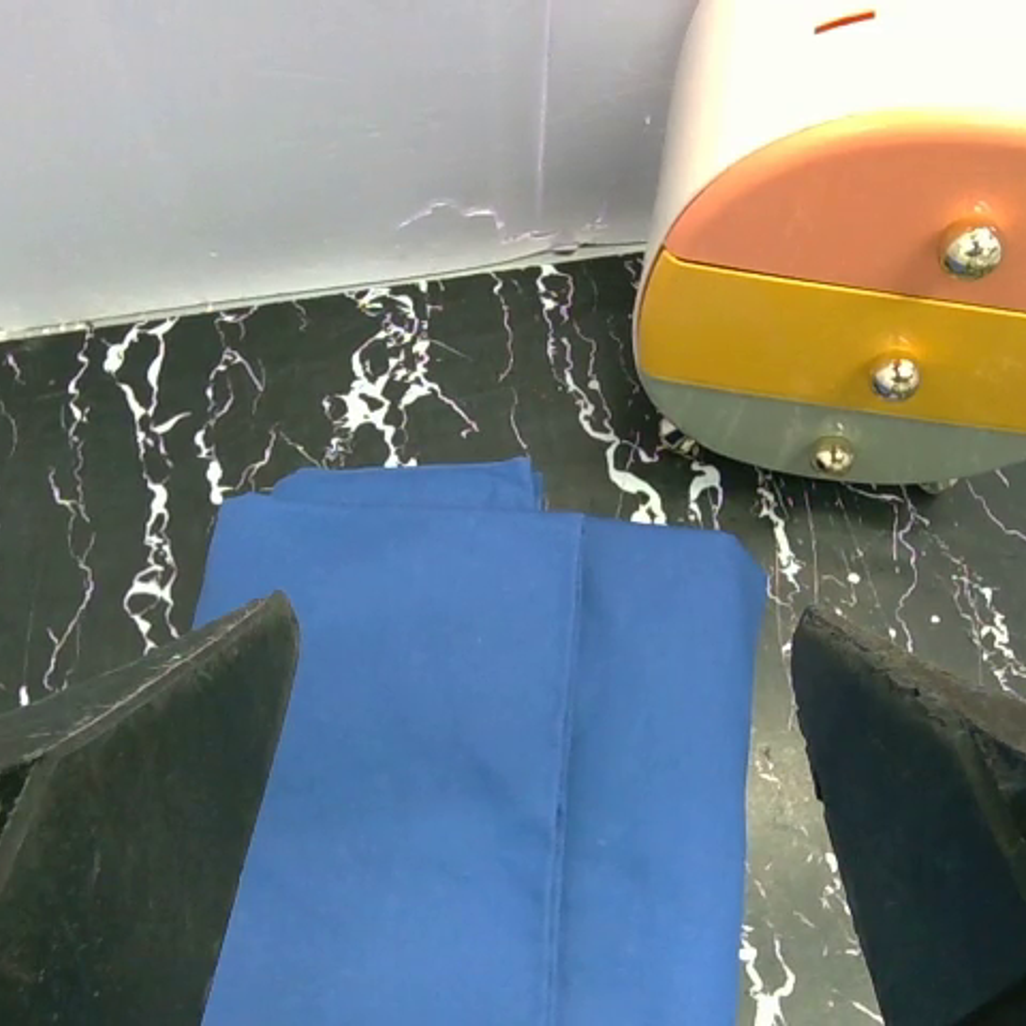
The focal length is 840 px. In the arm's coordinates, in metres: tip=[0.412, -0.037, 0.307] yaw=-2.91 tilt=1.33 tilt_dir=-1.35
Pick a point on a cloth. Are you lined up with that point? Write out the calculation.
Cloth: at (501, 838)
Where the gripper would land, going straight down: (517, 795)
Offset right in the image ≈ -0.006 m
Offset up in the image ≈ -0.017 m
Image right, in the arm's axes = (cos(yaw), sin(yaw)) = (cos(-2.91), sin(-2.91)) = (-0.973, -0.230)
Image up, in the arm's axes = (-sin(yaw), cos(yaw)) = (0.230, -0.973)
Move = offset right × image right + offset up × image up = -0.006 × (-0.973, -0.230) + (-0.017) × (0.230, -0.973) = (0.002, 0.018) m
New position = tip + move = (0.412, -0.037) + (0.002, 0.018) = (0.414, -0.019) m
Distance to move = √(0.002² + 0.018²) = 0.018 m
Lined up (within 0.02 m)? 0.018 < 0.02, so yes
